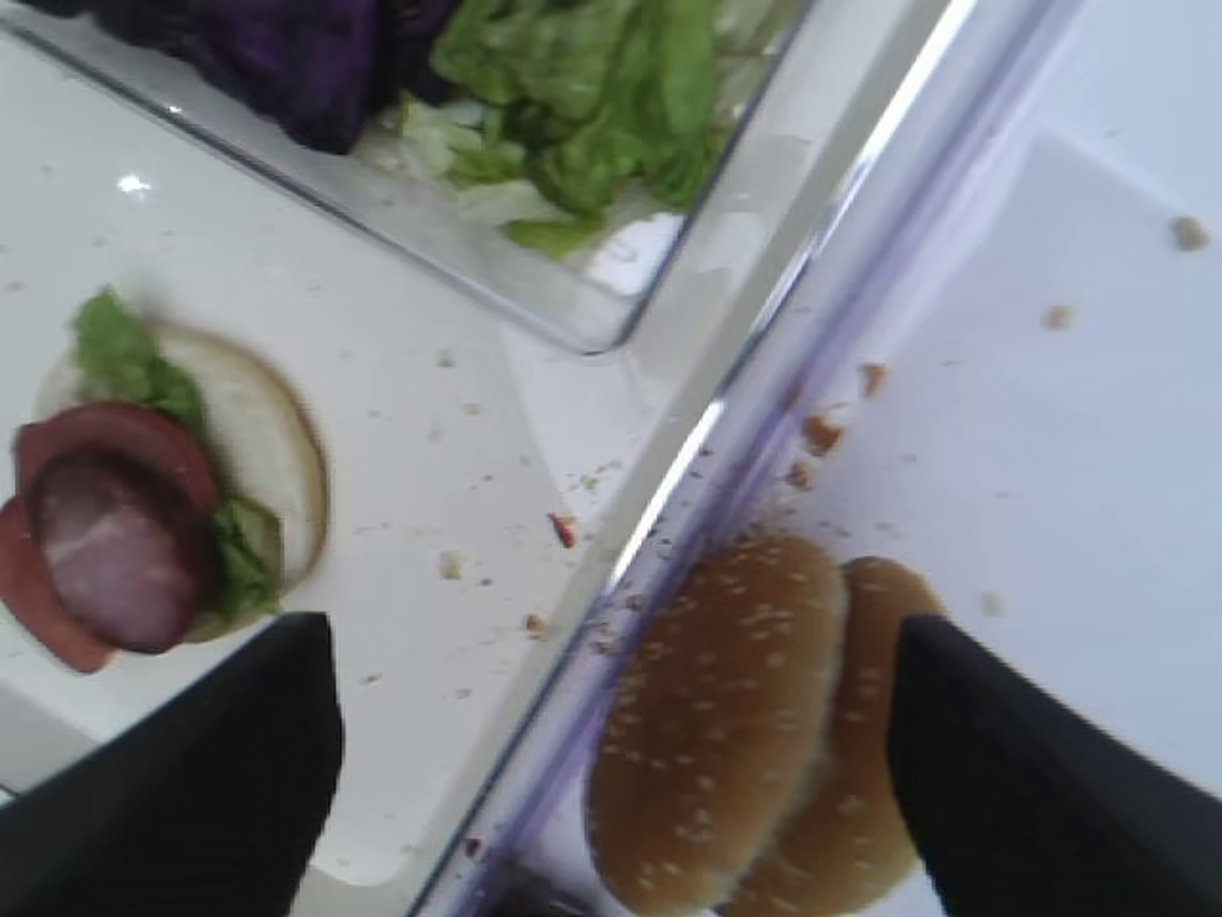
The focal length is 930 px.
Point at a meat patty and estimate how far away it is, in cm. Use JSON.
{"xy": [128, 549], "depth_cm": 24.3}
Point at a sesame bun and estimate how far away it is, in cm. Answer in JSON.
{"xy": [711, 744], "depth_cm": 18.3}
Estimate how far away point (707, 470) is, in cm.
25.2
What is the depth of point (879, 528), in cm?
24.8
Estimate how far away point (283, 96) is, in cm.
21.4
